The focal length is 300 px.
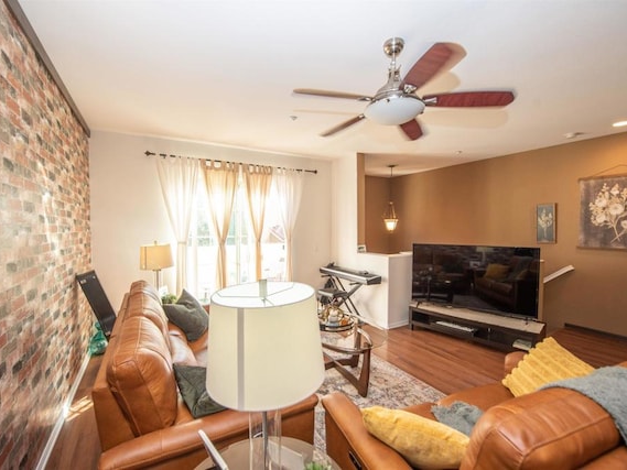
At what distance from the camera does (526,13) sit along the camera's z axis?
166cm

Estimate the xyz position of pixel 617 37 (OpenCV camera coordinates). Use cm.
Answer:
(187, -121, 187)

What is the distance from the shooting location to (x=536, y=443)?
2.49ft

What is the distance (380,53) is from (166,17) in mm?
1317

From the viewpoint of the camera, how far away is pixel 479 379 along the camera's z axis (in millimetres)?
2896

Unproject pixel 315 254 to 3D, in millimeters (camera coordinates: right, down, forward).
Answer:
(35, 352, 5305)

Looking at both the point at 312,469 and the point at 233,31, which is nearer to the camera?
the point at 312,469

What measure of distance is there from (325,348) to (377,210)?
4.75 meters

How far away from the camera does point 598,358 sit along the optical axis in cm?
336

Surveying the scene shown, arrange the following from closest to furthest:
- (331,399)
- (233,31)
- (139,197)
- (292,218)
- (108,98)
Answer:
1. (331,399)
2. (233,31)
3. (108,98)
4. (139,197)
5. (292,218)

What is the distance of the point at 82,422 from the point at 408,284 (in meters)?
3.98

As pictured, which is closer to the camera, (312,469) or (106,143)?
(312,469)

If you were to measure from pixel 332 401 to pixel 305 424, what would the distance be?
0.19 meters

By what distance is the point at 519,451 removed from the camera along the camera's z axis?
2.47ft

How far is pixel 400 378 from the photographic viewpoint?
2.91m

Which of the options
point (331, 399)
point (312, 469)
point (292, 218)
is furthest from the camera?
point (292, 218)

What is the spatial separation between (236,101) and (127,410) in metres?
2.52

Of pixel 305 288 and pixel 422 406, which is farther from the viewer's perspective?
pixel 422 406

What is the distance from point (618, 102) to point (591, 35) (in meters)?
1.56

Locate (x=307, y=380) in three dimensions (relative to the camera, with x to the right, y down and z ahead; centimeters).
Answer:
(-2, 42, 86)

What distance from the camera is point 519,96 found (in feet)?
8.85

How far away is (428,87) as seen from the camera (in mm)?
2449

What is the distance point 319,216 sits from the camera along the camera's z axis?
17.4ft
